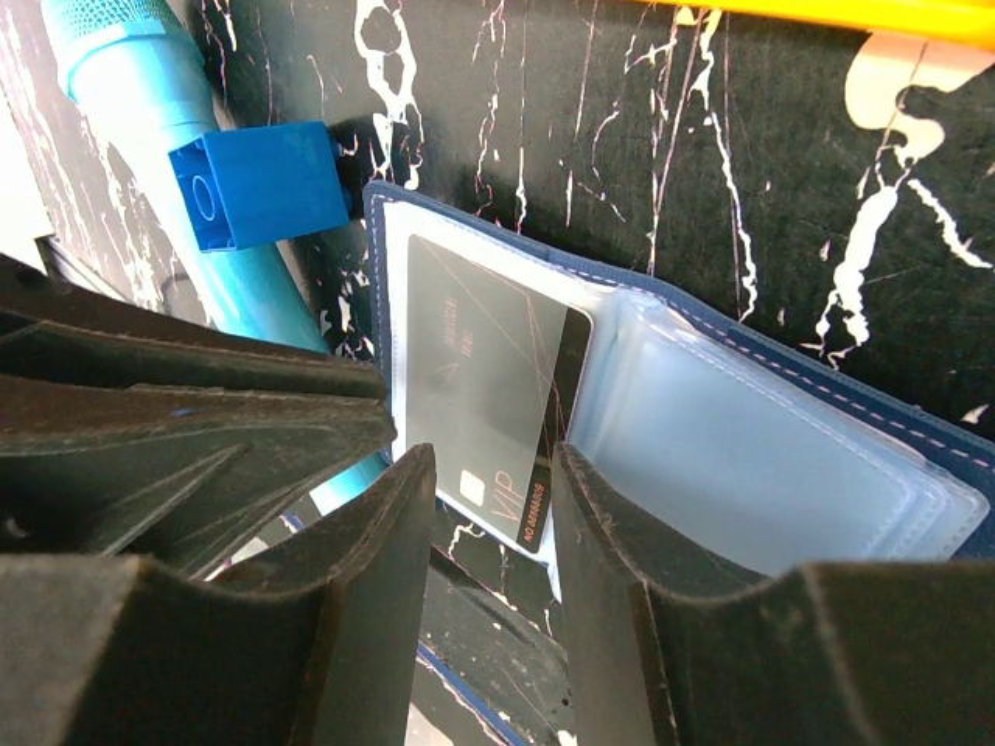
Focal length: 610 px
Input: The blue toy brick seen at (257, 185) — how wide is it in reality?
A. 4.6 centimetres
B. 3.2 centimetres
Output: B. 3.2 centimetres
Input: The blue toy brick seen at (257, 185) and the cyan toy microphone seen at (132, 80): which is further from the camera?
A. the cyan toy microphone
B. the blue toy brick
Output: A. the cyan toy microphone
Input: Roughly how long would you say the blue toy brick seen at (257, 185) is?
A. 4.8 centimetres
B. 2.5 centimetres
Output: A. 4.8 centimetres
